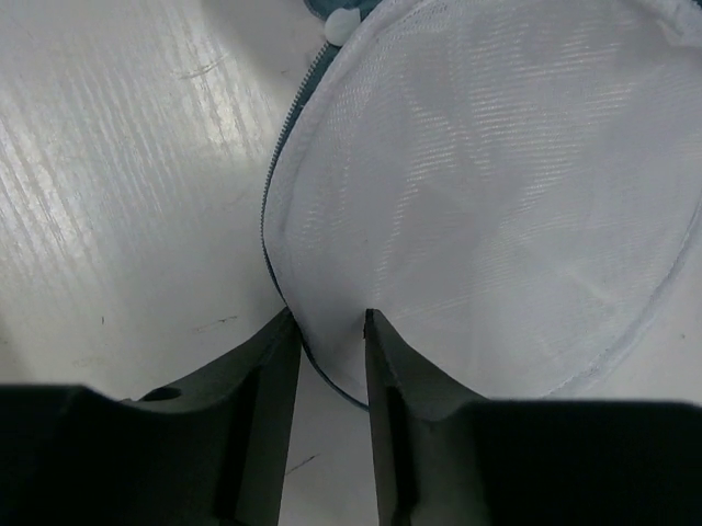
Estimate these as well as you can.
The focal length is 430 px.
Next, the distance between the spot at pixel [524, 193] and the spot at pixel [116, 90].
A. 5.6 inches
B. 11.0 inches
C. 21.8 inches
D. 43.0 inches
A

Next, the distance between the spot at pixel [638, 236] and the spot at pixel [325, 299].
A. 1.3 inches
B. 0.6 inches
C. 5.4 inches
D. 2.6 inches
C

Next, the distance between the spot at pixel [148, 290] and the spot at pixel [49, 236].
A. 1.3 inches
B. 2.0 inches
A

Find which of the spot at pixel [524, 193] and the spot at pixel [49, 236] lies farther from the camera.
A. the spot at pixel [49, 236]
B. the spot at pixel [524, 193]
B

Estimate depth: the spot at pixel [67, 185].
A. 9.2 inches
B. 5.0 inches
B

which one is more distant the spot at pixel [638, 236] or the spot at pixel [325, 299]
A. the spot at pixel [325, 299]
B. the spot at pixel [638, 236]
B

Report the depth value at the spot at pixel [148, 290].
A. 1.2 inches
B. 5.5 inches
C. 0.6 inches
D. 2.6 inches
B

